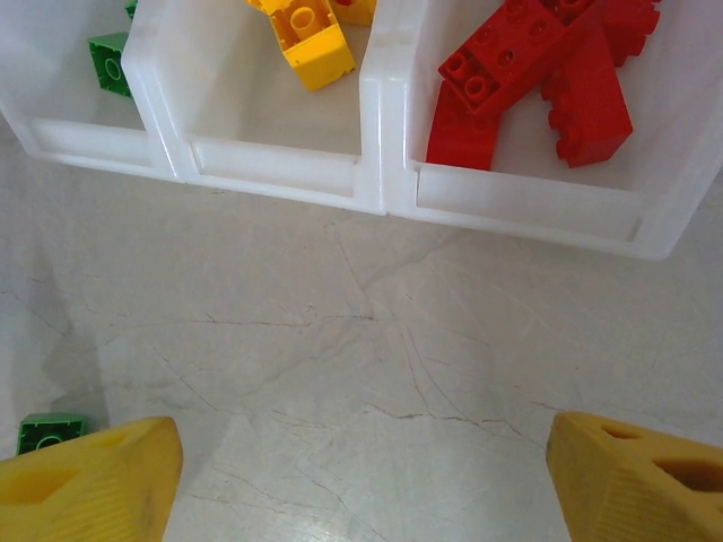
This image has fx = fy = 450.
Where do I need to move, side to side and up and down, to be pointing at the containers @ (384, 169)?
You'd go 1.1 cm to the right and 2.6 cm up.
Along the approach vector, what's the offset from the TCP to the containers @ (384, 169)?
Approx. 12.9 cm.
